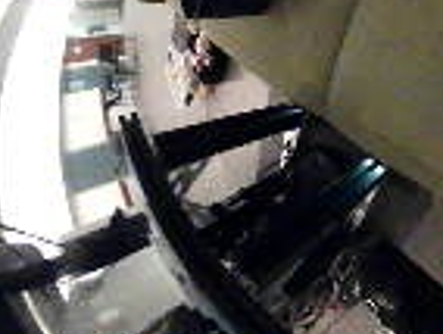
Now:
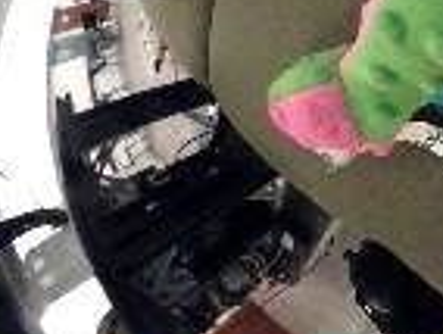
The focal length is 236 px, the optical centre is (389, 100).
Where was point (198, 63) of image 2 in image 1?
[314, 87]
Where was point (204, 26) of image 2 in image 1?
[330, 56]
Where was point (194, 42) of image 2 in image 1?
[313, 68]
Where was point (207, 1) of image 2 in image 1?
[336, 35]
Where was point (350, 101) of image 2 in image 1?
out of view
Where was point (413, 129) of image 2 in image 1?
out of view
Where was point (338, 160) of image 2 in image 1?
out of view
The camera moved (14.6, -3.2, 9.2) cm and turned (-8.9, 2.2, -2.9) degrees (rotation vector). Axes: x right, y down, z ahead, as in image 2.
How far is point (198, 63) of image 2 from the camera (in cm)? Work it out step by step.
In image 1: (314, 87)
Lens distortion: too large to triangulate
Depth ≈ 29.6 cm
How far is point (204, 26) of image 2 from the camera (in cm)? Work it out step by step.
In image 1: (330, 56)
Lens distortion: too large to triangulate
Depth ≈ 25.9 cm
